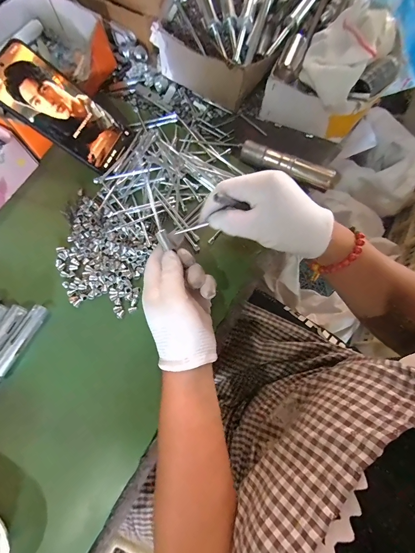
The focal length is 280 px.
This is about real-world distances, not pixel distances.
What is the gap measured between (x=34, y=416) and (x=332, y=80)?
498 mm

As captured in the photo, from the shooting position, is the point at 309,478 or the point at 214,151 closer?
the point at 309,478

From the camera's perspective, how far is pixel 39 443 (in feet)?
1.005

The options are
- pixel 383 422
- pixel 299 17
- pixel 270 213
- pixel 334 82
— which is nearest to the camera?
pixel 383 422

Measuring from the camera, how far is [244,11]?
34.1cm

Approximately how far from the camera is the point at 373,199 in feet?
2.423

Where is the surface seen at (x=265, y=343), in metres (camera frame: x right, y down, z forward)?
(0.090, 0.105, 0.436)

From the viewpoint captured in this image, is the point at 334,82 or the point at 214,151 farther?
the point at 214,151

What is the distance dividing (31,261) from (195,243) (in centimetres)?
20.4

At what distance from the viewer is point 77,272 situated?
0.339 m

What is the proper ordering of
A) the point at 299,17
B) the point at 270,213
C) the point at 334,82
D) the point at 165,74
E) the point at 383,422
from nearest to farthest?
the point at 383,422, the point at 270,213, the point at 334,82, the point at 299,17, the point at 165,74

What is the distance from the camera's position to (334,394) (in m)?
0.228

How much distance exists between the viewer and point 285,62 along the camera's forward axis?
33.4 centimetres

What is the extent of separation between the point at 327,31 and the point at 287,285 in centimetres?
43.3

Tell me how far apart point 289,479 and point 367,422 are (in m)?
0.072

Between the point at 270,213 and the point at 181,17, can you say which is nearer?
the point at 270,213

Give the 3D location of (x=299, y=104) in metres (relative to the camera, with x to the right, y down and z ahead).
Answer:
(0.116, -0.216, 0.352)

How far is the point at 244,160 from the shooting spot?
372mm

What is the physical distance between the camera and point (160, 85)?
15.86 inches

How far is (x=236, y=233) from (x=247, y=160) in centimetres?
15.1

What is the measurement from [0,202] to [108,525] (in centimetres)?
38.9

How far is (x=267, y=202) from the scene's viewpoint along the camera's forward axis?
0.261 m

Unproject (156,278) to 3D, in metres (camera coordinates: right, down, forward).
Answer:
(-0.053, 0.002, 0.287)
